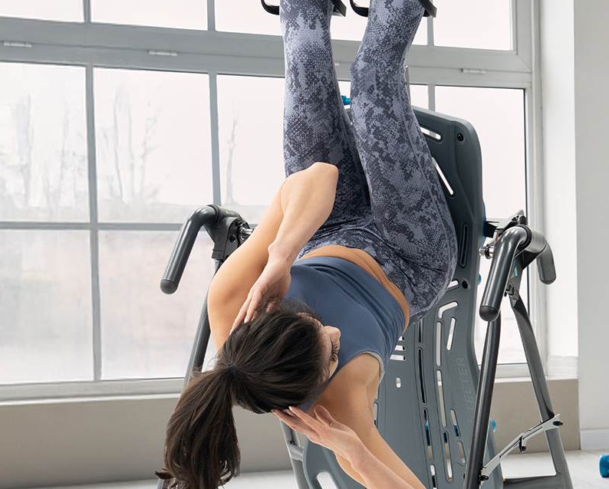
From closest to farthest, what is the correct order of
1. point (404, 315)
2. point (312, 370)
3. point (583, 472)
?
point (312, 370)
point (404, 315)
point (583, 472)

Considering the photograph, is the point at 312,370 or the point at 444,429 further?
the point at 444,429

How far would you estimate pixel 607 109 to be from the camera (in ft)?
13.0

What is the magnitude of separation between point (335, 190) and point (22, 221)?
2115mm

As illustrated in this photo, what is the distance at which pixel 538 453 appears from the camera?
12.9 feet

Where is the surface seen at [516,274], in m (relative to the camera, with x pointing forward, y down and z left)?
(1.92, 0.07, -0.46)

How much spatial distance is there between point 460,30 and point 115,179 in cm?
177

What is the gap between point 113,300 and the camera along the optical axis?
375 cm

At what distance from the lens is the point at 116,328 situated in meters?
3.76

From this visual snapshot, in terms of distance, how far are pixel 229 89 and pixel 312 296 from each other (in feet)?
7.66

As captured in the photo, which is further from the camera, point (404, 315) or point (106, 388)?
point (106, 388)

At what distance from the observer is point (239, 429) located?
363 cm

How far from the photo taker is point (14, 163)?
365 centimetres

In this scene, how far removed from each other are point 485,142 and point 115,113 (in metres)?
1.72

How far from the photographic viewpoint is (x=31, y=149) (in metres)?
3.66

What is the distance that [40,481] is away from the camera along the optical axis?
3.48m

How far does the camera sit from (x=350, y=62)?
401cm

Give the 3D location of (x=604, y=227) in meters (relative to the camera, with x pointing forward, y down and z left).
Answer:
(3.96, -0.08, -1.35)

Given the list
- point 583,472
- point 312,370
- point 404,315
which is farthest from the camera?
point 583,472

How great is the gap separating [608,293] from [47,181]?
247cm

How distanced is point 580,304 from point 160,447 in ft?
6.20

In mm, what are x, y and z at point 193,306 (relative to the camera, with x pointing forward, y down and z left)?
(3881, 263, 469)

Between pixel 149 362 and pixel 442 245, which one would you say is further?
pixel 149 362
